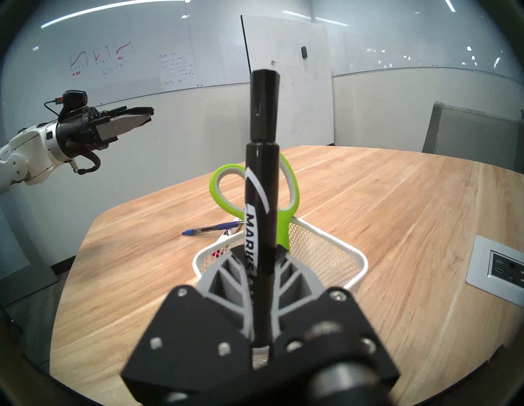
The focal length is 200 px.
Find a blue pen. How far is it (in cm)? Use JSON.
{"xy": [233, 224], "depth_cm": 35.3}
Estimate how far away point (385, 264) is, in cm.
24.6
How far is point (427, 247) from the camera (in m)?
0.255
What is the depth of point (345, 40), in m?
2.133
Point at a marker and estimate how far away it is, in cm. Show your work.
Position in the image: (262, 157)
Edges: (245, 207), (277, 209)
Size in the image = sqrt((277 - 245)**2 + (209 - 207)**2) = 32 px
Real size ~ 1.7 cm
Depth = focal length * real size / size in the image = 200 * 1.7 / 32 = 10.6 cm
